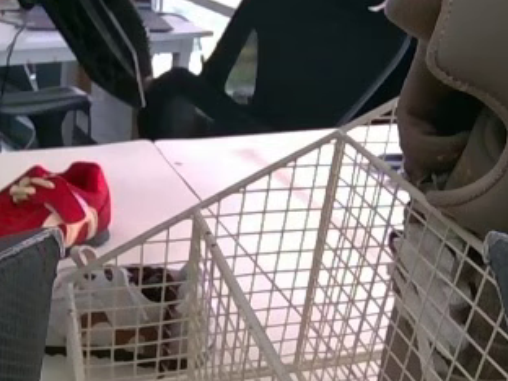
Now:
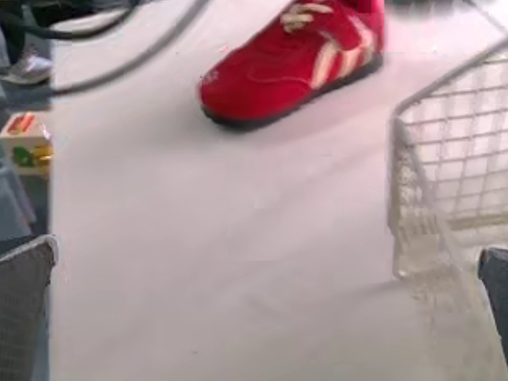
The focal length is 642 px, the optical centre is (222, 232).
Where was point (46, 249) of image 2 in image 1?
on the gripper
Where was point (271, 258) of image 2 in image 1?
out of view
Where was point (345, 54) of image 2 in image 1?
[68, 227]
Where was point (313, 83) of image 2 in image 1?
hidden
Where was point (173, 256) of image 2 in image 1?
out of view
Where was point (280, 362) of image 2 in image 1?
out of view
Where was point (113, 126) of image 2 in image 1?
out of view
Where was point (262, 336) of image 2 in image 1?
out of view
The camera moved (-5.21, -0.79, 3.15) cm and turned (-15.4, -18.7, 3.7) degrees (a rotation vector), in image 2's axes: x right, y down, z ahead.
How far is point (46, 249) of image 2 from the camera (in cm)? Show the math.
Match in image 1: it moves with the camera, so can't triangulate
Depth by eye ≈ 10.1 cm
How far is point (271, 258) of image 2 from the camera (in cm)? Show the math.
Match in image 1: out of view, so can't triangulate
Depth by eye ≈ 38.6 cm
